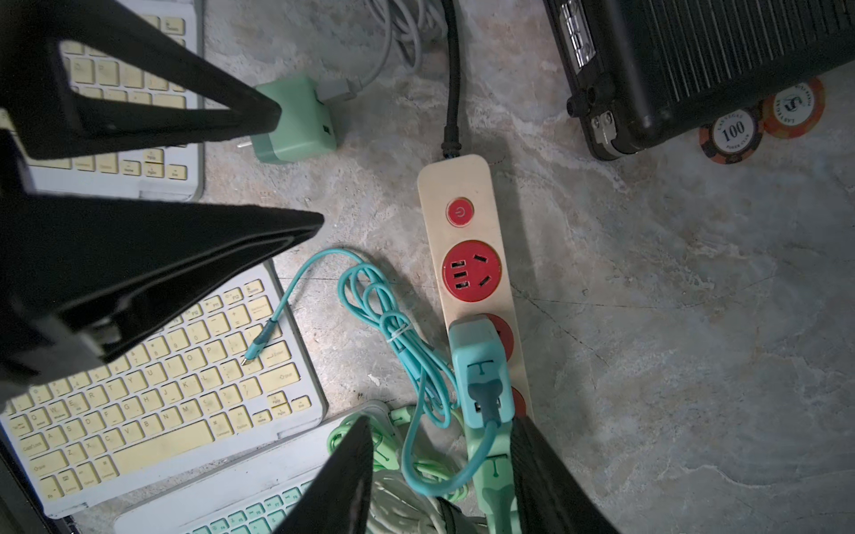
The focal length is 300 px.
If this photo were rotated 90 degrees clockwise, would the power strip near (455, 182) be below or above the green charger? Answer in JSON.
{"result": "below"}
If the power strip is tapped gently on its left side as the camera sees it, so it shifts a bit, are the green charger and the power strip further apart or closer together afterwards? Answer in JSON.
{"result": "further apart"}
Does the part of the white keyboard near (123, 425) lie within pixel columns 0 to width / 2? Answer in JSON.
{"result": "yes"}
